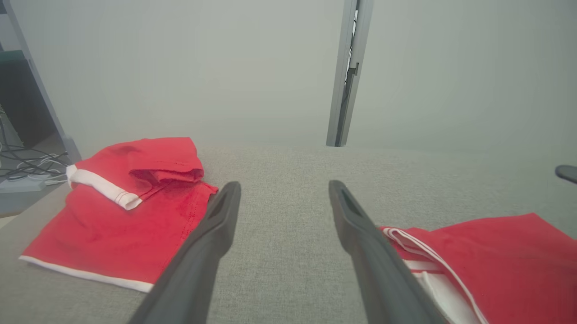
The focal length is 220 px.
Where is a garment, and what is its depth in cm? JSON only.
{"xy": [105, 243], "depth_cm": 21.2}
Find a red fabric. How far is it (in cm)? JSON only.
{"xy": [510, 254], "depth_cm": 20.9}
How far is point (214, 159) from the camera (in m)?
0.39
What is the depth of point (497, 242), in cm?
22.3
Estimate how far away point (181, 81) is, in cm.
69.1
